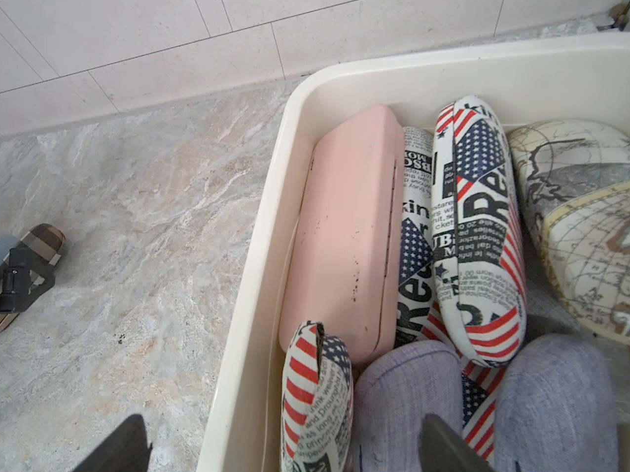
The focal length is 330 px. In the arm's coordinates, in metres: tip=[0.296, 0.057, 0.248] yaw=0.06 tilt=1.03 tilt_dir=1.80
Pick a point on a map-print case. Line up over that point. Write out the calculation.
Map-print case: pixel (628, 234)
Where the gripper would land: (301, 435)
Error right in the image ≈ 0.147 m
Error up in the image ≈ 0.076 m
Image right, in the arm's axes = (cos(yaw), sin(yaw)) = (cos(0.06), sin(0.06)) = (0.998, 0.060)
Image up, in the arm's axes = (-sin(yaw), cos(yaw)) = (-0.060, 0.998)
Move = error right × image right + error up × image up = 0.147 × (0.998, 0.060) + 0.076 × (-0.060, 0.998) = (0.142, 0.085) m
New position = tip + move = (0.296, 0.057) + (0.142, 0.085) = (0.438, 0.142) m
Length of the move = √(0.142² + 0.085²) = 0.165 m
Lined up already (within 0.02 m)? 0.165 ≥ 0.02, so no
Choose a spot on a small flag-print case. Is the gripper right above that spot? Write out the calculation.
Small flag-print case: pixel (316, 413)
Where the gripper would land: (301, 435)
Error right in the image ≈ 0.006 m
Error up in the image ≈ 0.007 m
Image right, in the arm's axes = (cos(yaw), sin(yaw)) = (cos(0.06), sin(0.06)) = (0.998, 0.060)
Image up, in the arm's axes = (-sin(yaw), cos(yaw)) = (-0.060, 0.998)
Move = error right × image right + error up × image up = 0.006 × (0.998, 0.060) + 0.007 × (-0.060, 0.998) = (0.006, 0.007) m
New position = tip + move = (0.296, 0.057) + (0.006, 0.007) = (0.302, 0.064) m
Length of the move = √(0.006² + 0.007²) = 0.009 m
Lined up (within 0.02 m)? 0.009 < 0.02, so yes
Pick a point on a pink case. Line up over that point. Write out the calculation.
Pink case: pixel (341, 234)
Where the gripper would land: (301, 435)
Error right in the image ≈ 0.019 m
Error up in the image ≈ 0.102 m
Image right, in the arm's axes = (cos(yaw), sin(yaw)) = (cos(0.06), sin(0.06)) = (0.998, 0.060)
Image up, in the arm's axes = (-sin(yaw), cos(yaw)) = (-0.060, 0.998)
Move = error right × image right + error up × image up = 0.019 × (0.998, 0.060) + 0.102 × (-0.060, 0.998) = (0.013, 0.103) m
New position = tip + move = (0.296, 0.057) + (0.013, 0.103) = (0.309, 0.160) m
Length of the move = √(0.013² + 0.103²) = 0.104 m
Lined up already (within 0.02 m)? 0.104 ≥ 0.02, so no
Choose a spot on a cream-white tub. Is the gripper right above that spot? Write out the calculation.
Cream-white tub: pixel (264, 234)
Where the gripper would land: (301, 435)
Error right in the image ≈ -0.027 m
Error up in the image ≈ 0.104 m
Image right, in the arm's axes = (cos(yaw), sin(yaw)) = (cos(0.06), sin(0.06)) = (0.998, 0.060)
Image up, in the arm's axes = (-sin(yaw), cos(yaw)) = (-0.060, 0.998)
Move = error right × image right + error up × image up = -0.027 × (0.998, 0.060) + 0.104 × (-0.060, 0.998) = (-0.033, 0.102) m
New position = tip + move = (0.296, 0.057) + (-0.033, 0.102) = (0.263, 0.159) m
Length of the move = √((-0.033)² + 0.102²) = 0.107 m
Lined up (within 0.02 m)? 0.107 ≥ 0.02, so no
